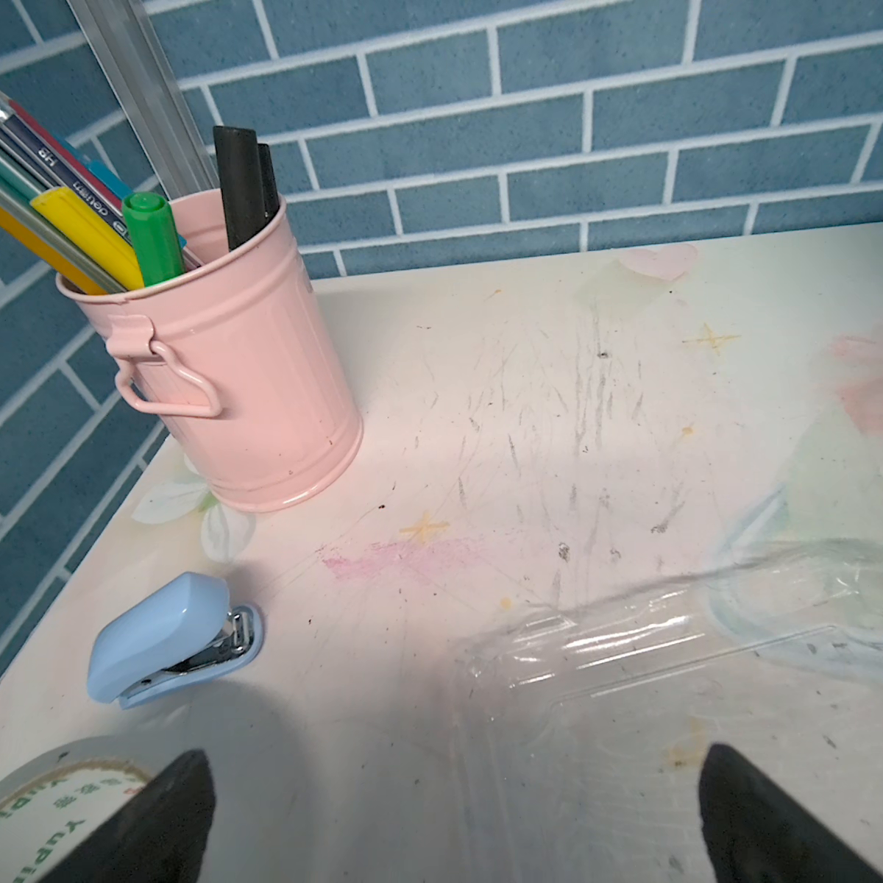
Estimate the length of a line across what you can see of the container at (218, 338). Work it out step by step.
True span: about 8.7 cm
Edges: (137, 410), (316, 305)
Span in the image = sqrt((316 - 137)^2 + (410 - 305)^2) = 208 px
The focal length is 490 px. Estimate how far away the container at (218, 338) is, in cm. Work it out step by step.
Distance from the camera = focal length * true span / span in the image = 490 * 8.7 / 208 = 20.5 cm
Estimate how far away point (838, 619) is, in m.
0.178
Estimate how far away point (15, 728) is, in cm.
20.4
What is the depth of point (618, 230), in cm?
40.0
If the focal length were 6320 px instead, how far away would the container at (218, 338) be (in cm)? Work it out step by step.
Distance from the camera = focal length * true span / span in the image = 6320 * 8.7 / 208 = 264.3 cm
